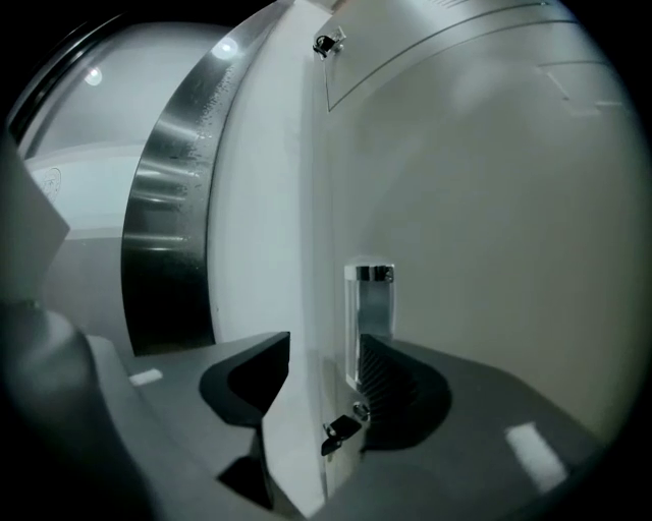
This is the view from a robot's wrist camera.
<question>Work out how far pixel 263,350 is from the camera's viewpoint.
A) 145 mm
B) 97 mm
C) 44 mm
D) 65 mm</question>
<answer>D) 65 mm</answer>
